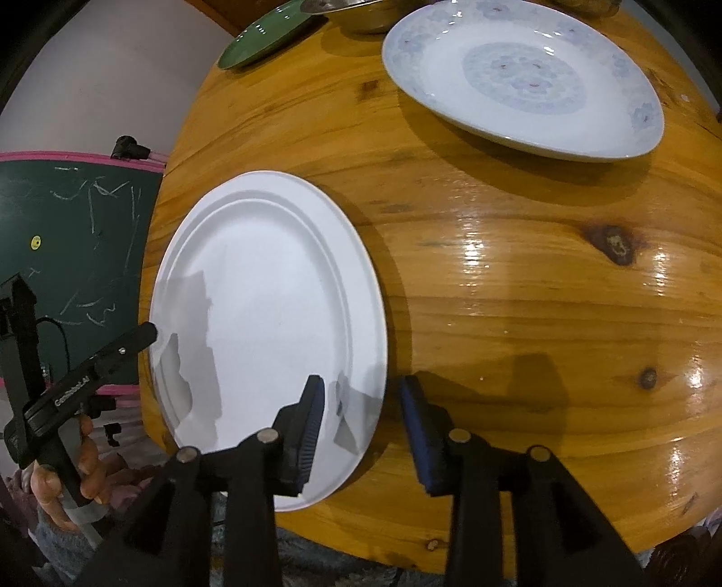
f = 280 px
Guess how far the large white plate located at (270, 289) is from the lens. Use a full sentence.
The range from the camera to the large white plate located at (270, 289) is 16.0 centimeters.
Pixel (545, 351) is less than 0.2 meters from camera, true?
Yes.
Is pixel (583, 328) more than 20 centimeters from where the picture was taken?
No.
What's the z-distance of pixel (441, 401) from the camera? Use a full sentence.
From the viewpoint of this photo, pixel (441, 401) is 12.2 centimeters away.
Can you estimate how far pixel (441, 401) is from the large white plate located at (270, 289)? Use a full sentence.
The estimated distance from pixel (441, 401) to the large white plate located at (270, 289) is 11.5 centimeters.
